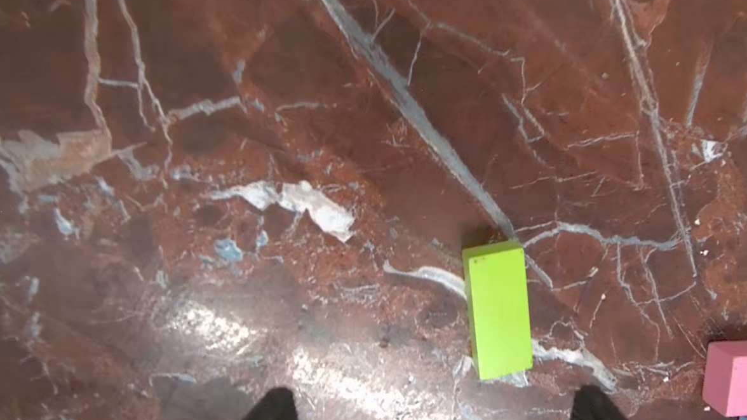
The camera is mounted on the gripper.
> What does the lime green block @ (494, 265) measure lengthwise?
I'd put the lime green block @ (494, 265) at 5.3 centimetres.
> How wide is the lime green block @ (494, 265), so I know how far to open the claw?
2.5 centimetres, roughly.
